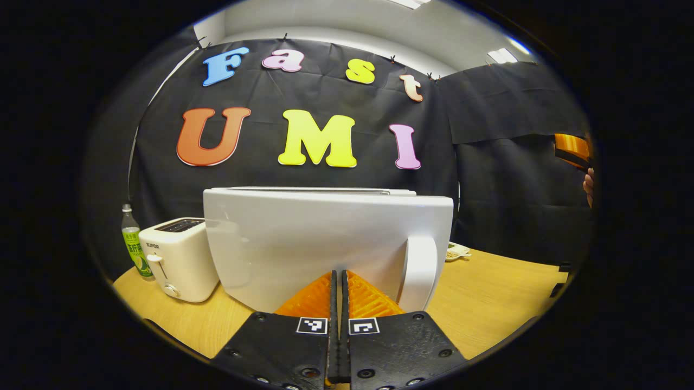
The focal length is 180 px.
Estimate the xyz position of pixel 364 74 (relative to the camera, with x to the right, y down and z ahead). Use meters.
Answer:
(0.119, -0.883, 0.828)

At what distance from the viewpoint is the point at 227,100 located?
0.544 meters

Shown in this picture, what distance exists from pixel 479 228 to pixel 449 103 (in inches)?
43.52

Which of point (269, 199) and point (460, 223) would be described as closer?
point (269, 199)

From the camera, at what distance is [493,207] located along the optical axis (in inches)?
30.78

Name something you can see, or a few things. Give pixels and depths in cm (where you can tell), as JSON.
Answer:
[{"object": "toaster", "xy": [177, 257]}, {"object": "microwave door", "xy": [304, 244], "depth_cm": 15.7}]

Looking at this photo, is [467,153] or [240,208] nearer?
[240,208]

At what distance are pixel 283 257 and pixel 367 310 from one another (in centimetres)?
11.2

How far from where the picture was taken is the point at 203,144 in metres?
0.518

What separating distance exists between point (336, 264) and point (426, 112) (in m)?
1.254

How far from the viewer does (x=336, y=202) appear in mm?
149

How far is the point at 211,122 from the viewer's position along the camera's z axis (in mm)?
522

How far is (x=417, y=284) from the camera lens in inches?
4.52

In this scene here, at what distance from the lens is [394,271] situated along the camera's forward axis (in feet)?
0.477

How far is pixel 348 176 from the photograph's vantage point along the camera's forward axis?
82.1 centimetres

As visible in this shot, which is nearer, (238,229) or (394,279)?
(394,279)

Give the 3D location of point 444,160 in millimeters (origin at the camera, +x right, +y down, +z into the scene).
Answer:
(669, -289, 1011)

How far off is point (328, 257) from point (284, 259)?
0.162 feet
